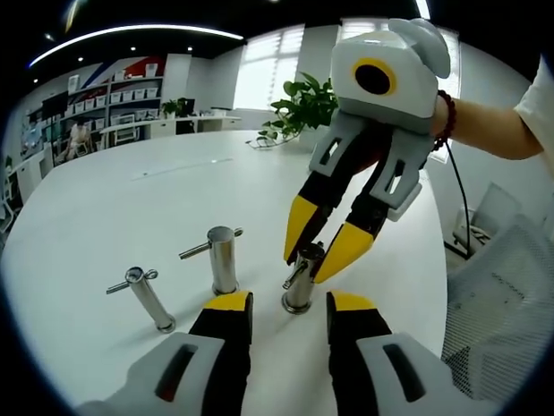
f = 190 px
Report the depth value at point (268, 208). Answer in metres. 0.303 meters.
Distance of point (195, 290) from the lens (metres)? 0.151 meters.
Work out which of point (337, 162) and point (131, 221) is closer to the camera. Point (337, 162).
Checking: how far is point (349, 113) from my camera right now (metres)? 0.130 meters.
What's farther from the viewpoint: point (319, 78) or point (223, 133)? Point (319, 78).
Give me the direct distance from point (337, 162) to point (223, 133). Answer in metres. 1.034 meters.
